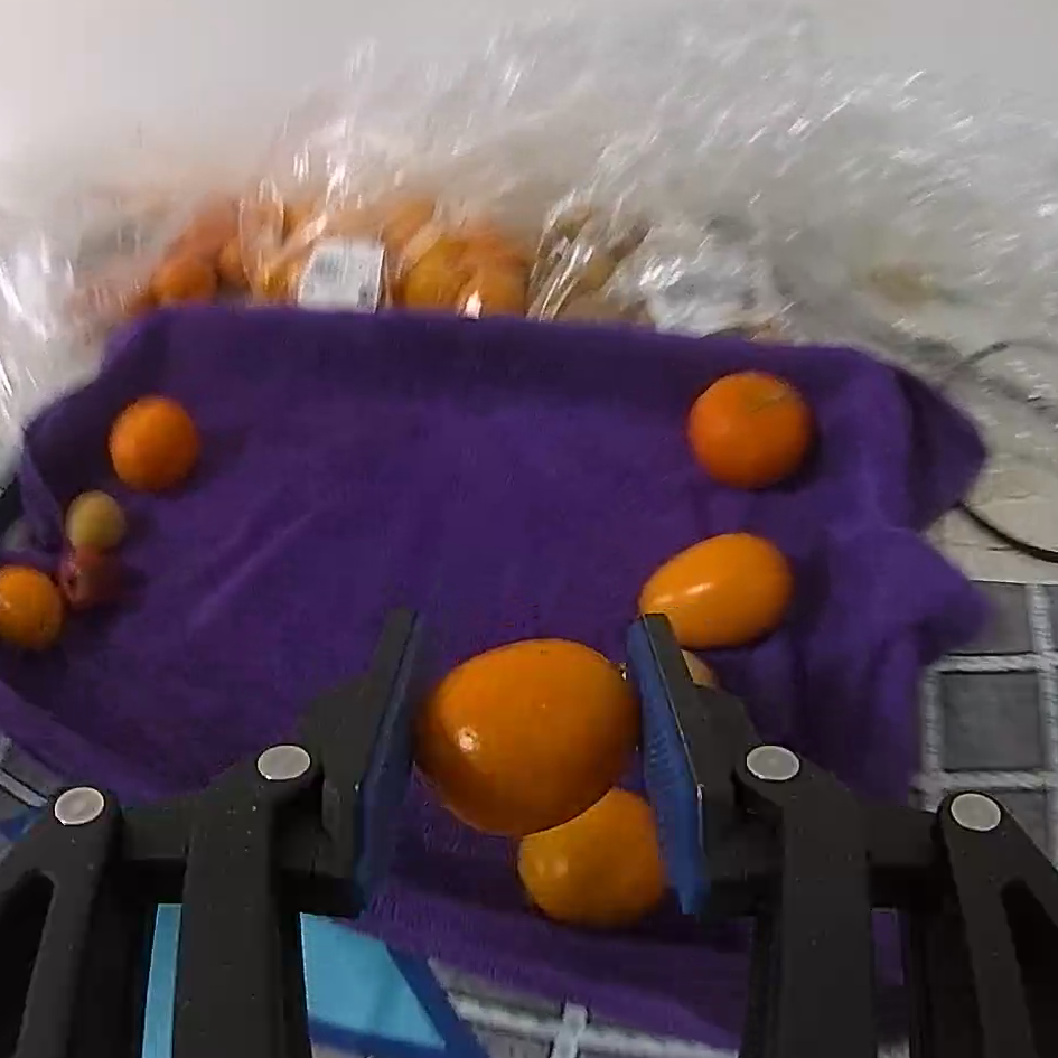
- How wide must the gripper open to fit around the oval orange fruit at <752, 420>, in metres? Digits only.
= 0.043
